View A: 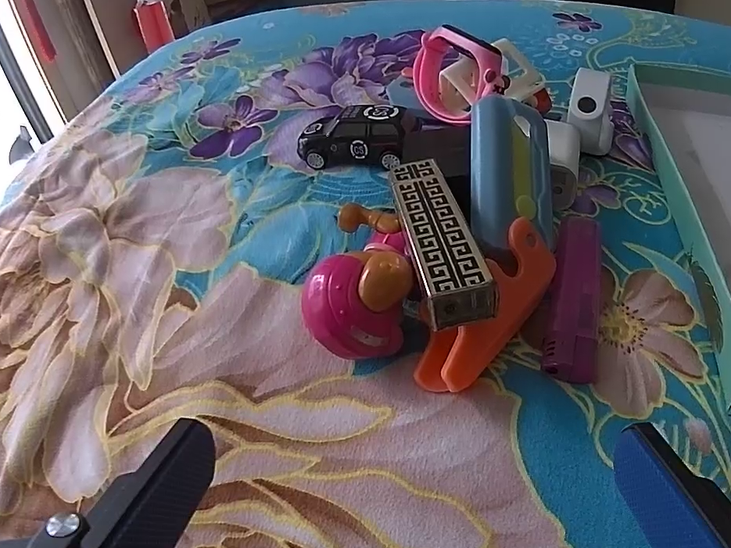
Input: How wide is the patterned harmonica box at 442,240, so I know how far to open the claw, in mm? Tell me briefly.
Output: Around 21 mm across.
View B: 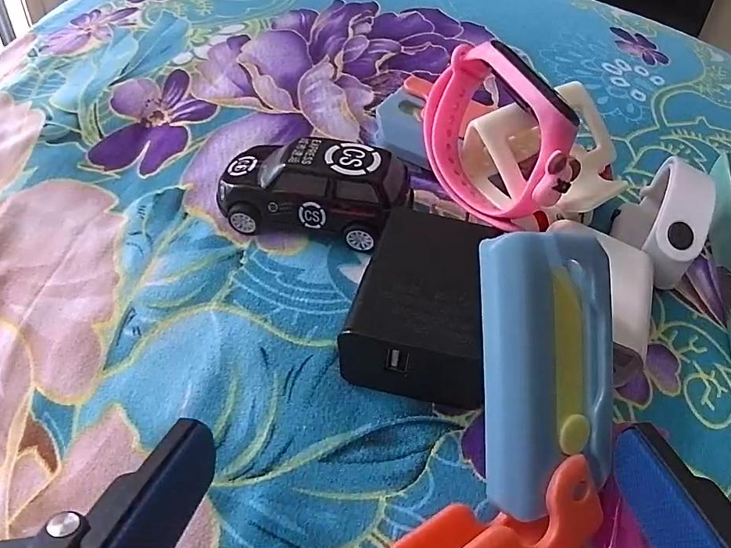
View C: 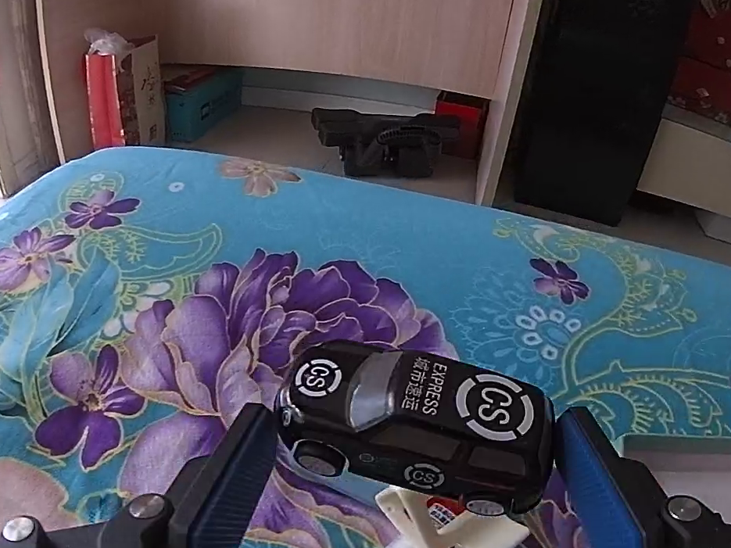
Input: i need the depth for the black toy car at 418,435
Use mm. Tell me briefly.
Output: 104 mm.
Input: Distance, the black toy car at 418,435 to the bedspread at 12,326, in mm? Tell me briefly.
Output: It comes to 287 mm.
